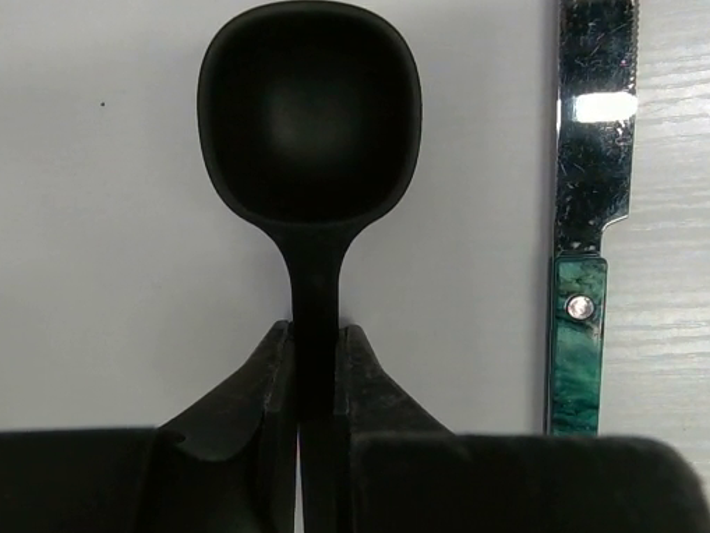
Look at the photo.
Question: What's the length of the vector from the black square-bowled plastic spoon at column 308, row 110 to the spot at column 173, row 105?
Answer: 4.3 centimetres

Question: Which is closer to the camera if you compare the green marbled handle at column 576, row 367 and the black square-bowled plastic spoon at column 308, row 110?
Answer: the black square-bowled plastic spoon

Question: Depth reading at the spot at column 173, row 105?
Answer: 13.8 centimetres

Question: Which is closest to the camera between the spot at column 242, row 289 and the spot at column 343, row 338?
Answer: the spot at column 343, row 338

